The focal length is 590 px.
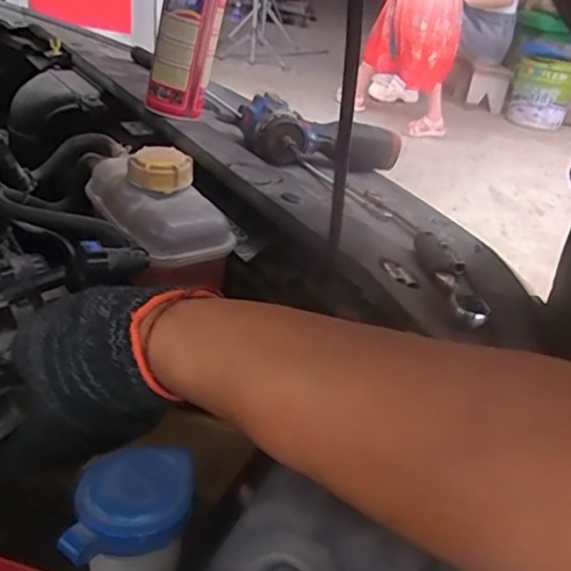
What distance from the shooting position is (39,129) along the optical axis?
30.95 inches

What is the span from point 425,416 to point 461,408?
0.042 feet

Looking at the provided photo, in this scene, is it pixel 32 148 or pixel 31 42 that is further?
pixel 31 42

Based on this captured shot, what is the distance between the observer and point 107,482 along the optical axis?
0.230m

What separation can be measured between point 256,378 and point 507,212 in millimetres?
2285

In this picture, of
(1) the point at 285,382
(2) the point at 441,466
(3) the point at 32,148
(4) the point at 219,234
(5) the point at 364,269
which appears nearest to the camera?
(2) the point at 441,466

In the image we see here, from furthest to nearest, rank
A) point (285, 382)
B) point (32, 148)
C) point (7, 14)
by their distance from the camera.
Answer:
point (7, 14)
point (32, 148)
point (285, 382)

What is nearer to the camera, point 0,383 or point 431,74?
point 0,383

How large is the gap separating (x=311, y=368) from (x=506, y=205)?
2.328m

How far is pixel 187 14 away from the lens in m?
0.631

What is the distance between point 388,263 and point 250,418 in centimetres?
25.5

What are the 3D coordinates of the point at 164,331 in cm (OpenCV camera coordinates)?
(-5.5, 2.1, 27.0)

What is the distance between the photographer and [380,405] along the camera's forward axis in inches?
8.59

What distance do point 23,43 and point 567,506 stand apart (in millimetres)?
1138

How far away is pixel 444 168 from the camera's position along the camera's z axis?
99.77 inches

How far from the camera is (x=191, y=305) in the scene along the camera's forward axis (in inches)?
11.17

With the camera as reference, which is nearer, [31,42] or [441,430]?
[441,430]

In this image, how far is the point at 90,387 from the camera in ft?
0.932

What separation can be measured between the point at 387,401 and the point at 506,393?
0.041 m

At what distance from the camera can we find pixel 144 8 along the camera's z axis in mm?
2631

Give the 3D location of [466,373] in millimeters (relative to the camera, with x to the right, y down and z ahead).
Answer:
(67, 33, 219)

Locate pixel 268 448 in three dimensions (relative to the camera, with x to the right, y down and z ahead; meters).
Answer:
(-0.007, 0.066, 0.241)

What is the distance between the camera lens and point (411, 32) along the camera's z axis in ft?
8.015
